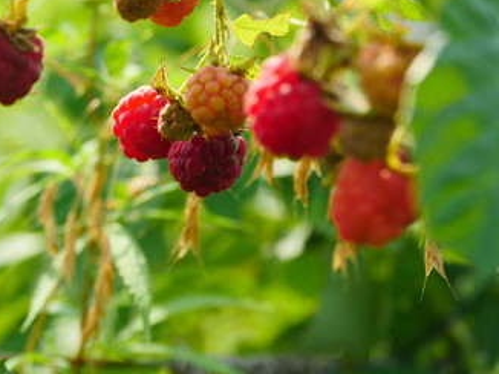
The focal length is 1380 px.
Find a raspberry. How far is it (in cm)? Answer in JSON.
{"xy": [290, 112], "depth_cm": 25.3}
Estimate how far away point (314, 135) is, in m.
0.253
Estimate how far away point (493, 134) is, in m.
0.233
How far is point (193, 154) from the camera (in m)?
0.329
